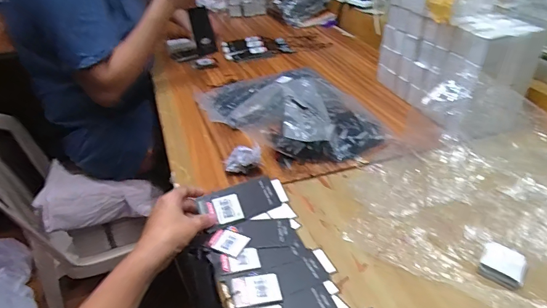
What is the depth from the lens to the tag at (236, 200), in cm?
50.5
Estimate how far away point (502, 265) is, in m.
0.423
